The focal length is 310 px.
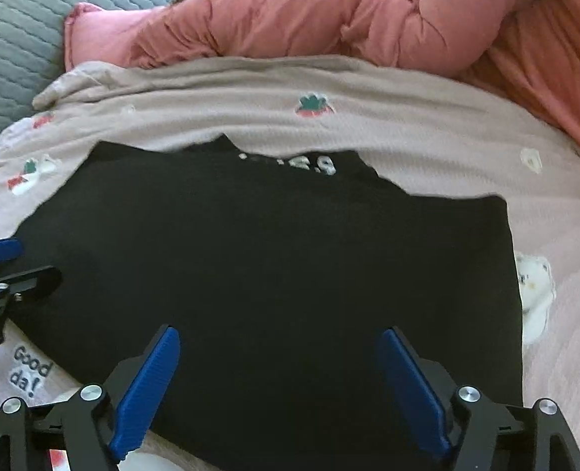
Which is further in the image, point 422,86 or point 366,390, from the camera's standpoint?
point 422,86

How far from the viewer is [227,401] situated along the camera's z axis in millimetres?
128

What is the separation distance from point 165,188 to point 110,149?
12.2cm

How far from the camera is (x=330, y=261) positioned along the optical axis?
190mm

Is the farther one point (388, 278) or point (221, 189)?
point (221, 189)

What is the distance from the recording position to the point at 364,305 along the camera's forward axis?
0.166 m

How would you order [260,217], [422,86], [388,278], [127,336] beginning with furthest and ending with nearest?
[422,86], [260,217], [388,278], [127,336]

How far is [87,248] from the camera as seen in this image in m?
0.185

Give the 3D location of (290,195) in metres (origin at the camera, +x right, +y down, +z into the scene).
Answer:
(0.000, -0.031, 0.236)

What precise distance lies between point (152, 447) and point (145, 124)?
37.4 centimetres

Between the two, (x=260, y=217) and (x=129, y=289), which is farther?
(x=260, y=217)

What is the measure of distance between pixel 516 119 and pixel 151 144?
482mm

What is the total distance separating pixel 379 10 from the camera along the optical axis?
346 mm

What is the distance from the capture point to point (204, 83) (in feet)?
1.494

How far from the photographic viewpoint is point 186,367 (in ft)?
0.451

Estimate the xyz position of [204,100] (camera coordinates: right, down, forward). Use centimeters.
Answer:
(-12.2, -19.7, 40.4)

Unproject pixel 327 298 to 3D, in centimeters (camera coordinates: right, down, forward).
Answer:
(2.1, 3.6, 17.0)

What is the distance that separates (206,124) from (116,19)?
25.21 inches

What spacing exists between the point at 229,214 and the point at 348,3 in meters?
0.393

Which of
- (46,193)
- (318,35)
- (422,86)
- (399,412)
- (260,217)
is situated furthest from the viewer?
(318,35)

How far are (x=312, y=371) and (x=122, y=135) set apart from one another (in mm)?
372

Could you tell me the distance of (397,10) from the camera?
331mm

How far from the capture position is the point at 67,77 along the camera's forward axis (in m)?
0.502
